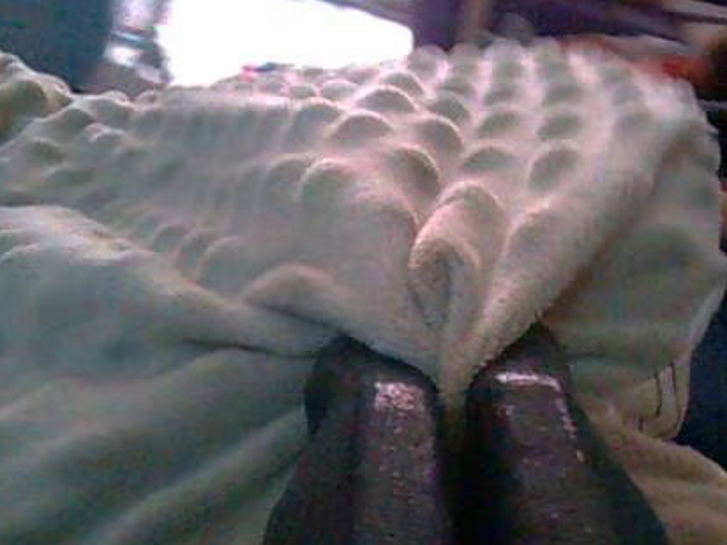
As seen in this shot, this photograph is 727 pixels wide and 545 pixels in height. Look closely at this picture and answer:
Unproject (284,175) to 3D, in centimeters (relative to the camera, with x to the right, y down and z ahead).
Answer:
(-1.3, -1.6, 12.2)

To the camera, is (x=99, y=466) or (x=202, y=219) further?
(x=202, y=219)

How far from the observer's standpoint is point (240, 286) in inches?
4.27

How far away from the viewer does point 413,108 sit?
143 millimetres

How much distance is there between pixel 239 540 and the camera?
9.1cm

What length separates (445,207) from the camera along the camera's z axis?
0.104 m

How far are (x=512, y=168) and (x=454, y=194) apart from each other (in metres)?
0.018

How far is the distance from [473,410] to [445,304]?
0.050 ft

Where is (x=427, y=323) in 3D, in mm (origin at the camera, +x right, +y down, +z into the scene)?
(8, 6, 83)

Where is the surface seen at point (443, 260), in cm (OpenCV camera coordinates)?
(1.0, -0.1, 8.8)

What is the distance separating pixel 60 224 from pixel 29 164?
0.060m

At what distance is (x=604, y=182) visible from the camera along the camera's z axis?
11.1cm

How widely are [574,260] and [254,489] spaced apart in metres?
0.053

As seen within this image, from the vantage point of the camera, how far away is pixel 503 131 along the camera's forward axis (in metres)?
0.137

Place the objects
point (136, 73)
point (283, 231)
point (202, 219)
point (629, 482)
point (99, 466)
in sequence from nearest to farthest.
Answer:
point (629, 482), point (99, 466), point (283, 231), point (202, 219), point (136, 73)

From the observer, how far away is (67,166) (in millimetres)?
181

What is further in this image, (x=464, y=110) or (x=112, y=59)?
(x=112, y=59)

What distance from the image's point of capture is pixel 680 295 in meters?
0.115

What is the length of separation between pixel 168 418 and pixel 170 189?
0.071 m

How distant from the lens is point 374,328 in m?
0.084

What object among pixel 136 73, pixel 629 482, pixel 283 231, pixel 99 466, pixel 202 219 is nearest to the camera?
pixel 629 482

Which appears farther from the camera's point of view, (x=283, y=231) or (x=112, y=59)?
(x=112, y=59)
